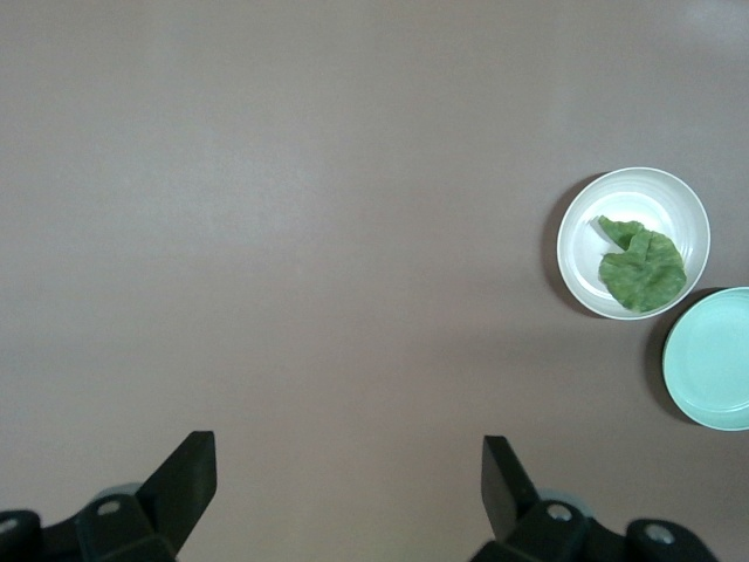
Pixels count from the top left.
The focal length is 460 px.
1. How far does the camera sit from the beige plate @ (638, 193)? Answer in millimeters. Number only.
594
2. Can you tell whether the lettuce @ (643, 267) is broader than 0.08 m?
Yes
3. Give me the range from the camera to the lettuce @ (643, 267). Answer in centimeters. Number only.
59.9
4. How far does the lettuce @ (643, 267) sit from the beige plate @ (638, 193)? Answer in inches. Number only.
3.8
